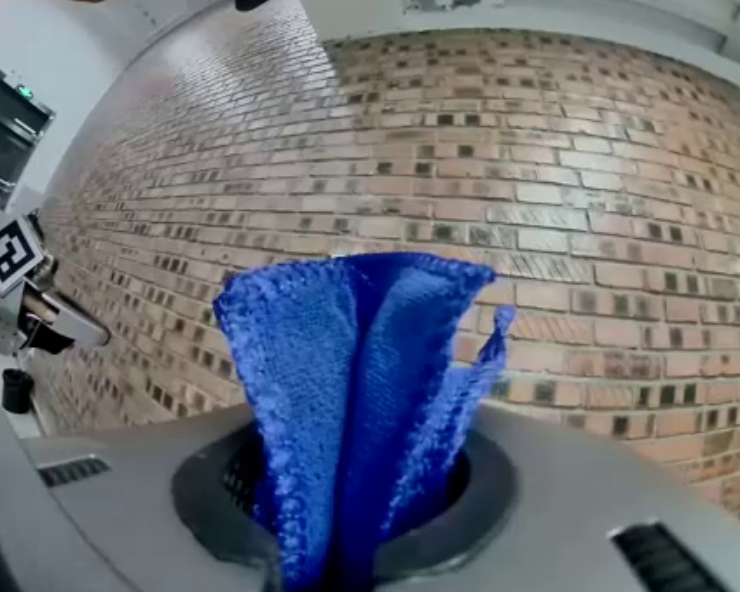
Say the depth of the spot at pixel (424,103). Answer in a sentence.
Measured from the camera, the spot at pixel (424,103) is 64.9 centimetres away.

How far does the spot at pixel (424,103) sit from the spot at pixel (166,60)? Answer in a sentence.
A string stretched from the spot at pixel (166,60) to the spot at pixel (424,103) would measure 276.0 centimetres.

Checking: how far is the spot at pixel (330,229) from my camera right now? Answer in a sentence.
Seen from the camera, the spot at pixel (330,229) lies at a depth of 65.0 centimetres.

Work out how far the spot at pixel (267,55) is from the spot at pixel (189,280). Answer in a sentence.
The spot at pixel (267,55) and the spot at pixel (189,280) are 117.5 centimetres apart.

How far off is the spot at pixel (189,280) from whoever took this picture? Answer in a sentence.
The distance from the camera to the spot at pixel (189,280) comes out to 74.9 centimetres.

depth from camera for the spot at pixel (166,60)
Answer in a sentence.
From the look of it, the spot at pixel (166,60) is 148.4 centimetres from the camera.

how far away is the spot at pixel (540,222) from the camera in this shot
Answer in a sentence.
The spot at pixel (540,222) is at a depth of 51.8 centimetres.

